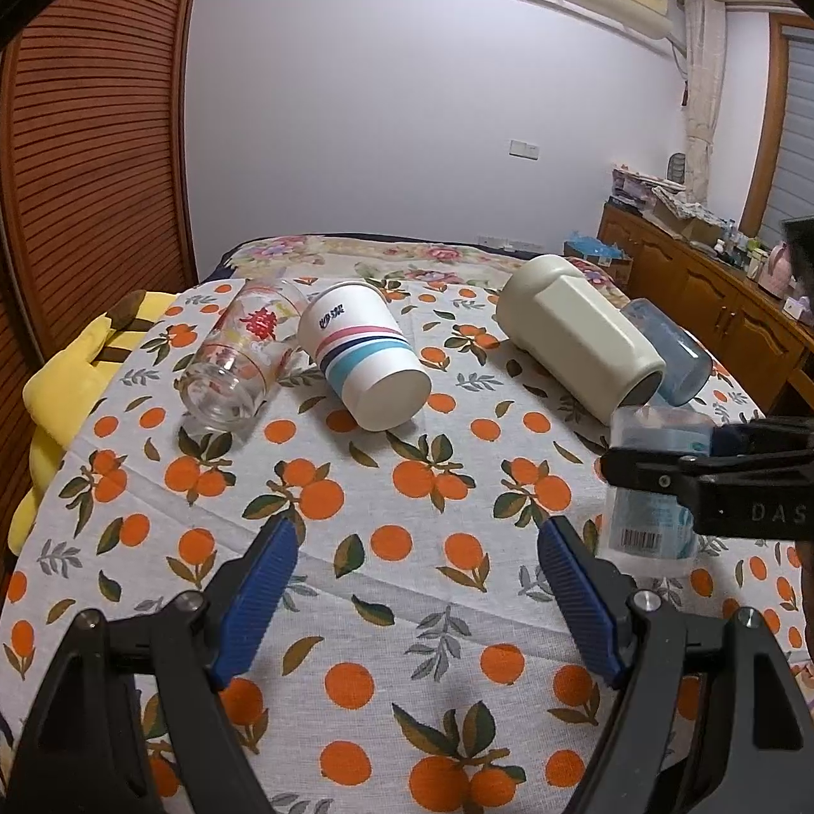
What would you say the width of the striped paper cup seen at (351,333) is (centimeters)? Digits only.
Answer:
5.4
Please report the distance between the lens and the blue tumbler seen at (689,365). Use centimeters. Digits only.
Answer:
28.4
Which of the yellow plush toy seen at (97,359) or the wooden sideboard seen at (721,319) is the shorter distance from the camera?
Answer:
yellow plush toy
